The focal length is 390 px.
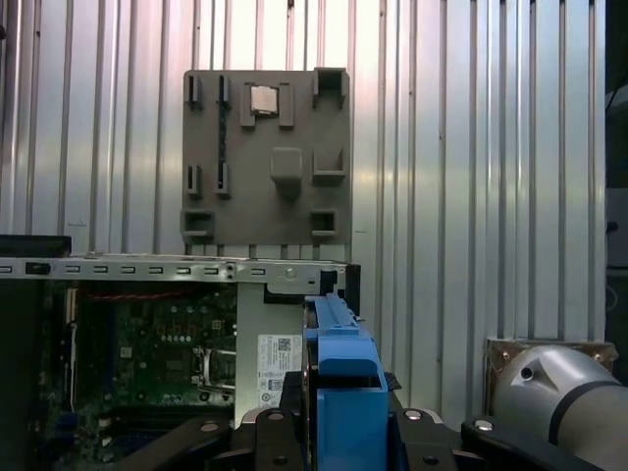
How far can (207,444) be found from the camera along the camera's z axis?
0.099 m

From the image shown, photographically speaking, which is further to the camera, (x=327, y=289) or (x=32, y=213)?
(x=32, y=213)

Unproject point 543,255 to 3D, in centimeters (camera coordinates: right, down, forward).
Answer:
(29.8, 1.8, 49.8)

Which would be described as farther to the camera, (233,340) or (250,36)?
(250,36)

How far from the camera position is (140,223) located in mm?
483

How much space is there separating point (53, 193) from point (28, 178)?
0.039 metres

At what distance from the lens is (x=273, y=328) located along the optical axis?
32.8cm

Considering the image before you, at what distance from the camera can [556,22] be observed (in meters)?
0.509

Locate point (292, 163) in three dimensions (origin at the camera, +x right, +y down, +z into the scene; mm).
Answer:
(-17, -69, 344)

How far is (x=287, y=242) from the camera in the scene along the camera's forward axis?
483mm

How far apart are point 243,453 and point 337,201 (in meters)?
0.401

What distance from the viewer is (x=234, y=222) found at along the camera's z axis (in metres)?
0.480

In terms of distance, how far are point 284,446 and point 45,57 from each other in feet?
1.922

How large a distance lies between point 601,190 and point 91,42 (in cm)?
68.4

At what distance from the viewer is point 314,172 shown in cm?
44.5

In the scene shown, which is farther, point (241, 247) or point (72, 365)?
point (241, 247)

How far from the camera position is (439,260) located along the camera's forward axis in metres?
0.495

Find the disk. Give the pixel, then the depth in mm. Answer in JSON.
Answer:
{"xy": [340, 359], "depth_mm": 117}
